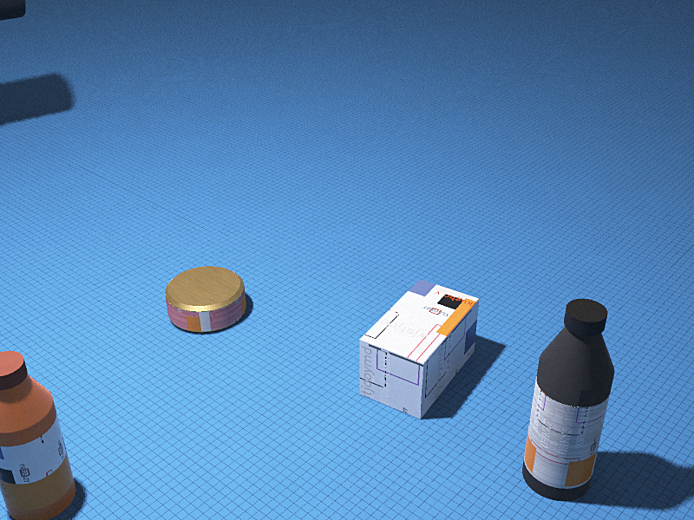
[request] Compute the depth of the can @ 206,299 in camera coordinates.
[reply] Roughly 86.6 centimeters.
[request] Compute the depth of the bottle @ 569,405 in camera coordinates.
[reply] Roughly 62.5 centimeters.
[request] Compute the depth of the box @ 417,347 in camera coordinates.
[reply] Roughly 74.3 centimeters.
